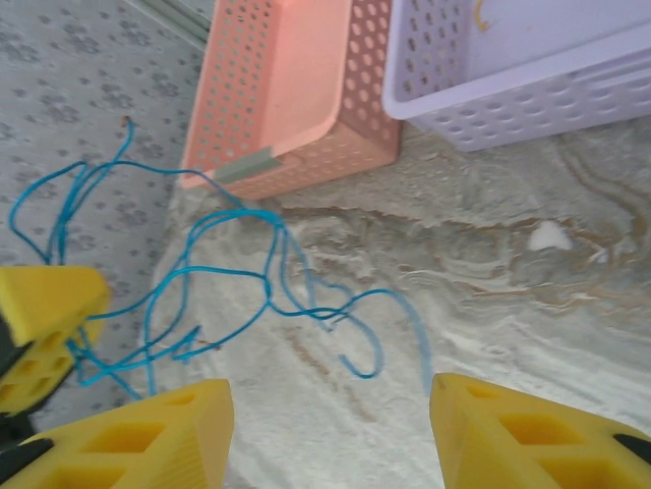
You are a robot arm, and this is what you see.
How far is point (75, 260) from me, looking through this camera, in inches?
22.4
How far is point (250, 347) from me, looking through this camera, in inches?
15.1
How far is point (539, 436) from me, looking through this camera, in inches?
2.8
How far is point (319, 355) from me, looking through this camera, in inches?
12.6
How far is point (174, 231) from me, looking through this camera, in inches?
22.4
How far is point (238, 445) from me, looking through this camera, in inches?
14.3
